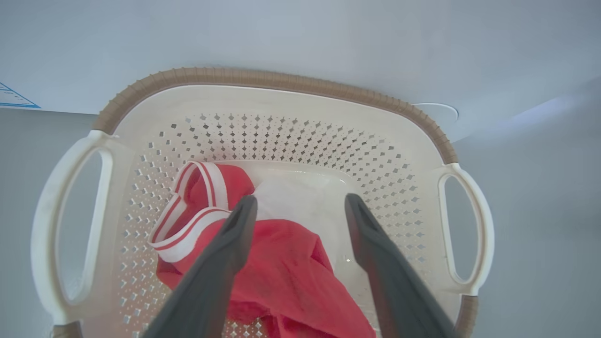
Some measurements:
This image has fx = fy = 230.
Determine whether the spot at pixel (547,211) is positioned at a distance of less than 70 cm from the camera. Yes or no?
yes
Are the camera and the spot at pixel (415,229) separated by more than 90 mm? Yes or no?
yes
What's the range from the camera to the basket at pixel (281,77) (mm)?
In this image, the depth of the basket at pixel (281,77) is roughly 178 mm.
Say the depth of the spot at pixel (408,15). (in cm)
From the viewpoint of this photo, the spot at pixel (408,15) is 12.8 cm away.
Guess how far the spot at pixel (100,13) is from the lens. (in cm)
The camera sees the spot at pixel (100,13) at a depth of 12.1 cm.
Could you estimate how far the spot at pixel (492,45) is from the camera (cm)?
The range from the camera to the spot at pixel (492,45) is 14.9 cm.
